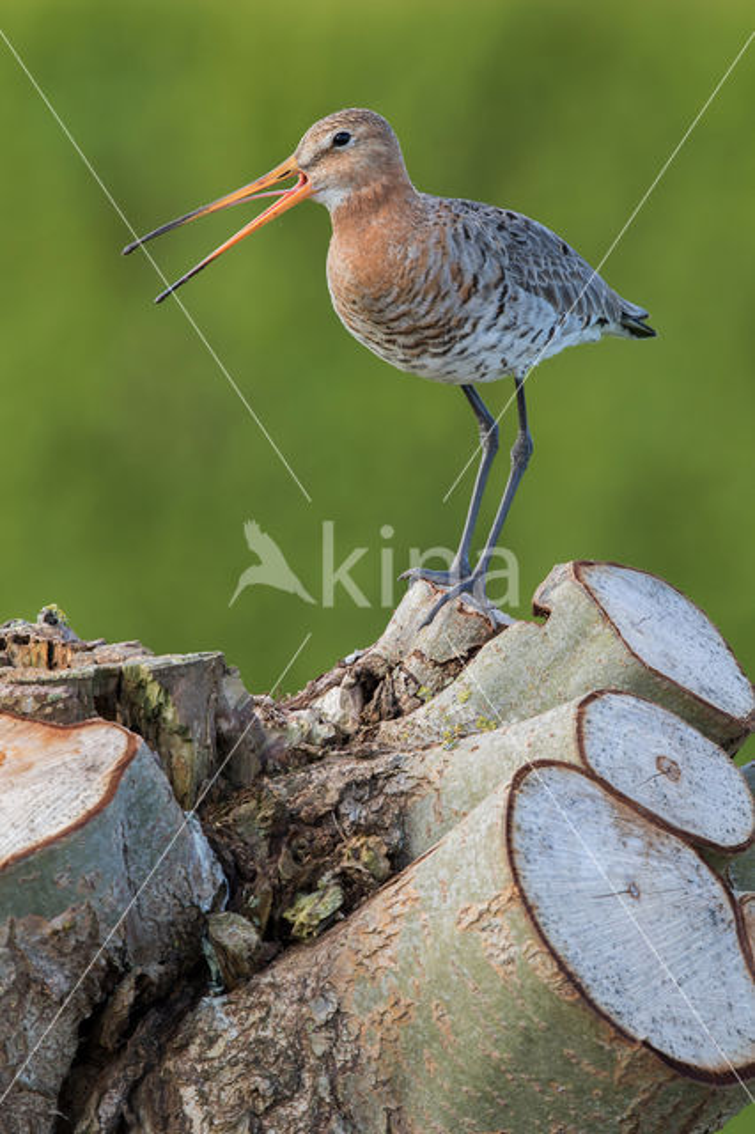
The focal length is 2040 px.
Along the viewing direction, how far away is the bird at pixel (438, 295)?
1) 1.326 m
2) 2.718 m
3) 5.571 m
1
